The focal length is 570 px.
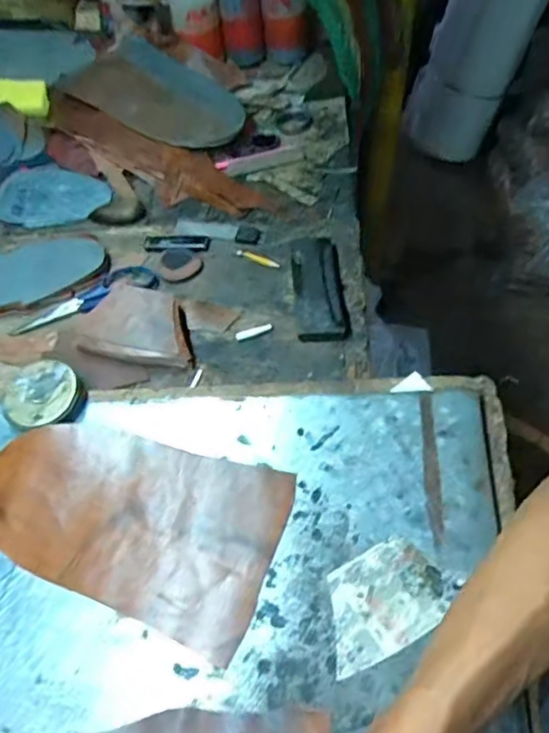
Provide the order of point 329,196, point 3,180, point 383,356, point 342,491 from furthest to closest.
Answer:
point 383,356, point 3,180, point 329,196, point 342,491

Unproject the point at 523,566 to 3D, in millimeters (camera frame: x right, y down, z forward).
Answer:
(145, 116, 330)

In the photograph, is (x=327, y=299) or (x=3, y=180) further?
(x=3, y=180)

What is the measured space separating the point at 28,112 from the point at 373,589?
2.884 ft

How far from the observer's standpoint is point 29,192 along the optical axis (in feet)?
2.71

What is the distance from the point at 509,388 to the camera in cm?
157.3

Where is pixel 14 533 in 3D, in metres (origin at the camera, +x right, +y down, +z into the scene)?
(-0.232, 0.149, 0.506)

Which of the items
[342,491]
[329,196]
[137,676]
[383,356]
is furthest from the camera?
[383,356]

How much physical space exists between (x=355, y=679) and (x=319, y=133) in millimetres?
726

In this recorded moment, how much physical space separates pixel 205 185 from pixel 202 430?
1.336 ft

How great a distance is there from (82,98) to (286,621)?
0.82m

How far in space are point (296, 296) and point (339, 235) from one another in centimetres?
11.4

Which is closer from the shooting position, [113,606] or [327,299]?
[113,606]

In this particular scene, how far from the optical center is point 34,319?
67.7 centimetres

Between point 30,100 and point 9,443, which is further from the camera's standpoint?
point 30,100

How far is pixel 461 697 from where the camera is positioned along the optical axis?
0.32 m

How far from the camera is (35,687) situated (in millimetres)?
442

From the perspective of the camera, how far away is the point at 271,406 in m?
0.55

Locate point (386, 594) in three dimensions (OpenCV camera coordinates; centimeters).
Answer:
(8.8, 17.9, 44.5)

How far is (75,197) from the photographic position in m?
0.81

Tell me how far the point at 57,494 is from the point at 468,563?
1.194 feet

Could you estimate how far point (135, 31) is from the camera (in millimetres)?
935

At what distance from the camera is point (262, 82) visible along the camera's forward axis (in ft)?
3.07
